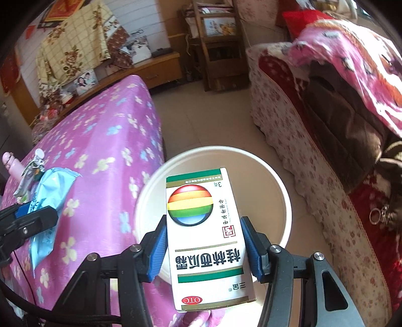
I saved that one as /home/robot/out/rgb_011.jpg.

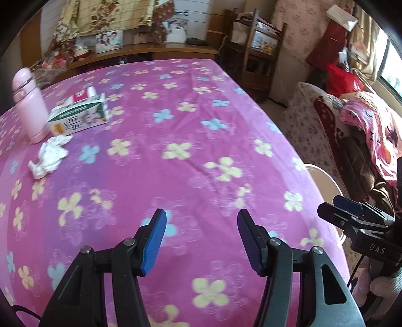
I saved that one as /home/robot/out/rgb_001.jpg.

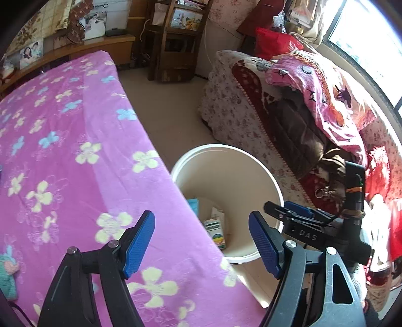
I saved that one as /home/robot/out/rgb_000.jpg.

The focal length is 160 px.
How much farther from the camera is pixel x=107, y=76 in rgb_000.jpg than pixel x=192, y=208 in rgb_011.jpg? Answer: 17.2 cm
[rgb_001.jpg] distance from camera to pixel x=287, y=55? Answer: 98.9 cm
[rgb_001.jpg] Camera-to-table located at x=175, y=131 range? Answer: 24.1 cm
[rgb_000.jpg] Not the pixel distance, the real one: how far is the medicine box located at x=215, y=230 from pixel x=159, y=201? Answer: 37.0 cm
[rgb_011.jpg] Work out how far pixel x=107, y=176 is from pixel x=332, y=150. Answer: 45.8 cm
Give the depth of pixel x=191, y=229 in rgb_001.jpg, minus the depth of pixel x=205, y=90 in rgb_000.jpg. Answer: -64.8 cm
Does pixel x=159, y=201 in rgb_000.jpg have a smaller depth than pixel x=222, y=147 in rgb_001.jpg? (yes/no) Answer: yes
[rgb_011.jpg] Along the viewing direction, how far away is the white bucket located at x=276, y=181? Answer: 24.1 cm
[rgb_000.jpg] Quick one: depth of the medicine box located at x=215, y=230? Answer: 48.4 cm
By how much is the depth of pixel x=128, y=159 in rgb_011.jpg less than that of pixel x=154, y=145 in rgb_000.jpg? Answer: 48.9 cm
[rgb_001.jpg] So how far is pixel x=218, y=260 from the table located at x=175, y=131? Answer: 19.5 cm
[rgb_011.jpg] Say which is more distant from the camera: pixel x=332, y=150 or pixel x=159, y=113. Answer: pixel x=159, y=113
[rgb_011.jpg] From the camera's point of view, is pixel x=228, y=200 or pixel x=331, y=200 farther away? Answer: pixel x=331, y=200
